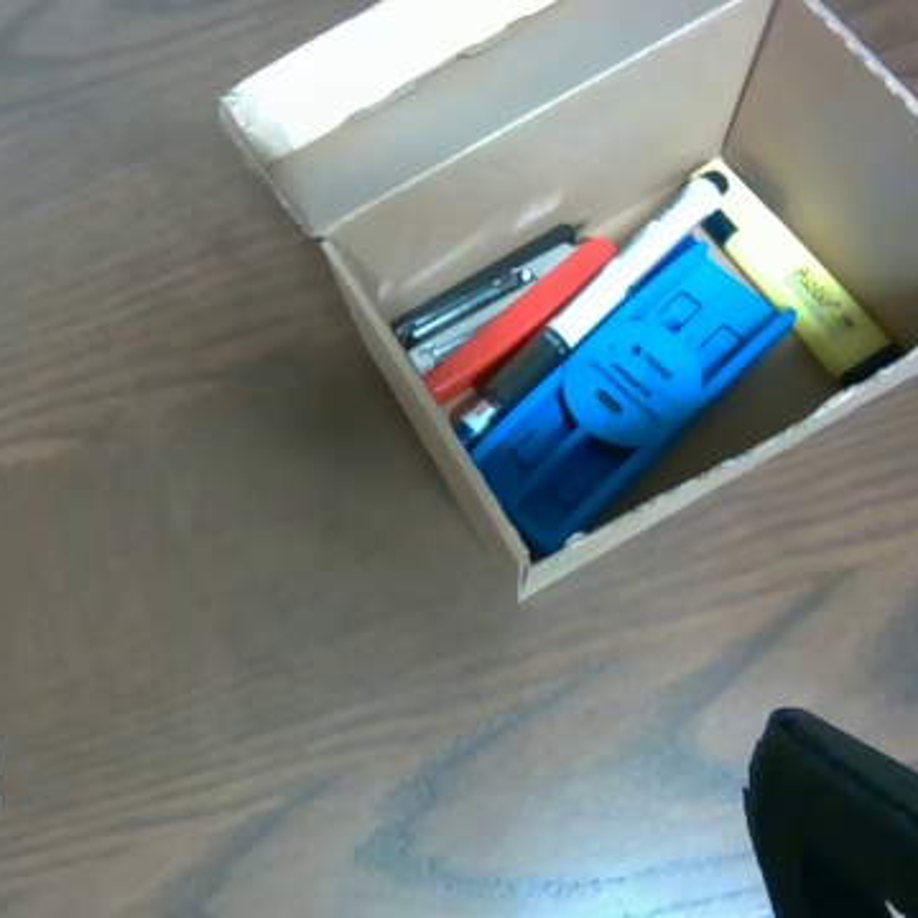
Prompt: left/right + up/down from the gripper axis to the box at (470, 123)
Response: Right by 38 mm; up by 51 mm.

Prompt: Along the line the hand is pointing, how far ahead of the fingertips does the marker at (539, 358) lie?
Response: 264 mm.

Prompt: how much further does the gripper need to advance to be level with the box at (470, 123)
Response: 239 mm.

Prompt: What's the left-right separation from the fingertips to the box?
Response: Right by 38 mm.

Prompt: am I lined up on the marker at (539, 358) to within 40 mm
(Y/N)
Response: N.

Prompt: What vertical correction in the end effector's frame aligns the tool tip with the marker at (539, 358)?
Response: Down by 44 mm.

